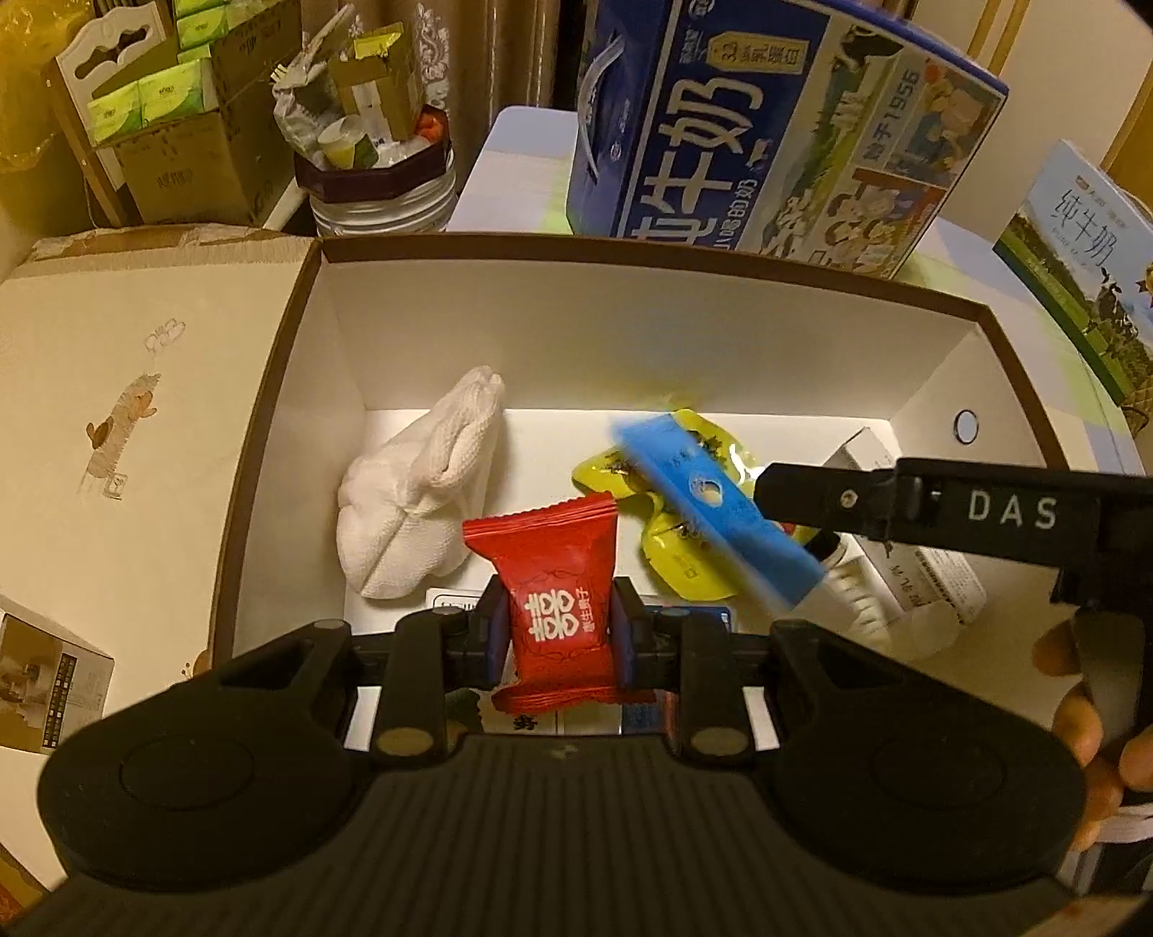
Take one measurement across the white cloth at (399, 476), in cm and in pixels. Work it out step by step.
Physical size ~ 5.8 cm
Edges: (350, 465), (485, 496)
Size in pixels = sqrt((485 - 350)**2 + (496 - 465)**2) = 139 px
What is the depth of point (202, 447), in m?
0.557
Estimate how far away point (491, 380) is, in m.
0.244
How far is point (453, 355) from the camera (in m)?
0.248
